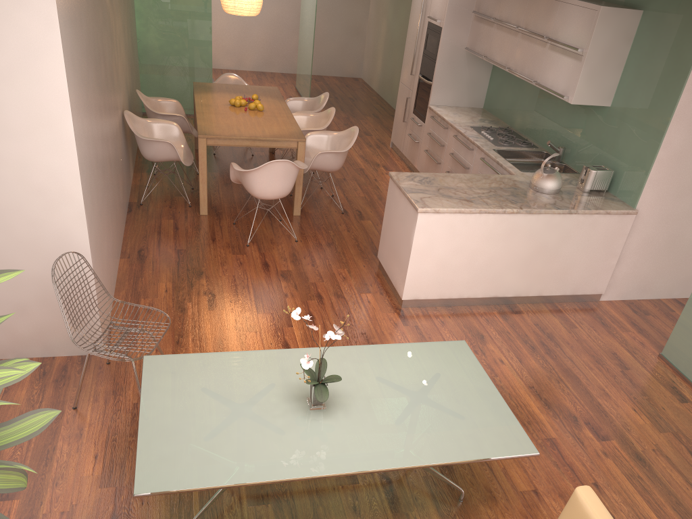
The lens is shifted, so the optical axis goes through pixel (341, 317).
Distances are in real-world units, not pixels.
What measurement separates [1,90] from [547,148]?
4912 mm

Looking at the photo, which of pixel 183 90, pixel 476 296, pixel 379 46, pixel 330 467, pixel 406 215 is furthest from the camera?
pixel 379 46

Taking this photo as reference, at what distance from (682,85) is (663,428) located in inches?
98.7

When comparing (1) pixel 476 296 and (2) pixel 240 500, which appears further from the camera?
(1) pixel 476 296

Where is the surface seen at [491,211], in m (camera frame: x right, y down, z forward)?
(1.15, -0.81, 4.57)

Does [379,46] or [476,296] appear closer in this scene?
[476,296]

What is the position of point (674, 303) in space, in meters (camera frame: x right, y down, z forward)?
(3.08, -0.13, 5.53)

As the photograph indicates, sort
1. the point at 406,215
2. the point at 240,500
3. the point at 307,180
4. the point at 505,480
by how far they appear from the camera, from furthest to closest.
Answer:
the point at 307,180 → the point at 406,215 → the point at 505,480 → the point at 240,500

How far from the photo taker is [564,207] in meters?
4.76

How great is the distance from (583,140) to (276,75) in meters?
7.75

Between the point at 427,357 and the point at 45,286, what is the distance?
236 cm

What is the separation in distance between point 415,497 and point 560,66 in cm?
399

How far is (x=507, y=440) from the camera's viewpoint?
116 inches

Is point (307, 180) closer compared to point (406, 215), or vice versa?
point (406, 215)

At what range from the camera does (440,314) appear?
194 inches

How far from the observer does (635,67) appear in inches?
191

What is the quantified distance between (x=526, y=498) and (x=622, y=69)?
3723mm

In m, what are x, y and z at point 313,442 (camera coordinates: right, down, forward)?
(-0.13, 0.59, 2.78)

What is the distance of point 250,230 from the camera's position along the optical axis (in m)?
5.84

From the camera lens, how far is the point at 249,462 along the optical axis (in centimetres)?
264

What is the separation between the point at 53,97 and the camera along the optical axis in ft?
10.2

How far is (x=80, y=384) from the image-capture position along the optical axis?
11.5 feet

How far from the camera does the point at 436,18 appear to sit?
6.87 m
